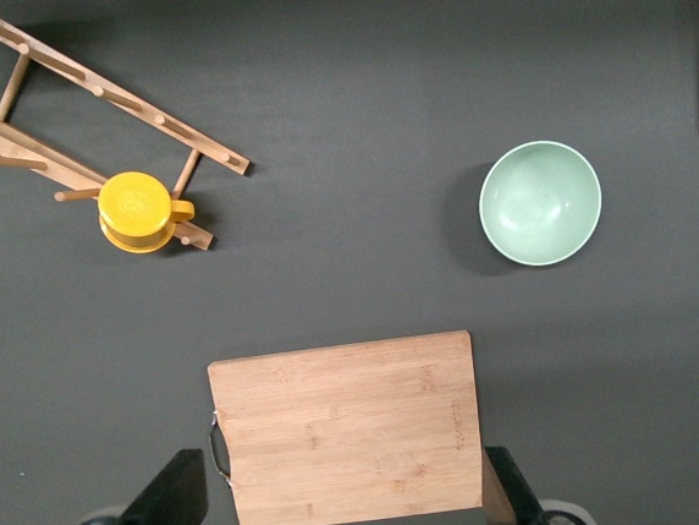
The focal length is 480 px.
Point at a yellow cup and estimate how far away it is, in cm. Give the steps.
Position in the image: (137, 212)
Edge pixels: (102, 188), (171, 237)
Size in pixels = √((171 − 102)² + (237 − 188)²) = 85 px
Actual size ≈ 8.7 cm
Depth = focal length × actual size / size in pixels = 480 × 8.7 / 85 = 49.1 cm
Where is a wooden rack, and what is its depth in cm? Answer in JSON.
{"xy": [56, 162], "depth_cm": 52.3}
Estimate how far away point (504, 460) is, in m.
0.14
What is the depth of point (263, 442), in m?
0.61
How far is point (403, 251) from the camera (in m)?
0.58
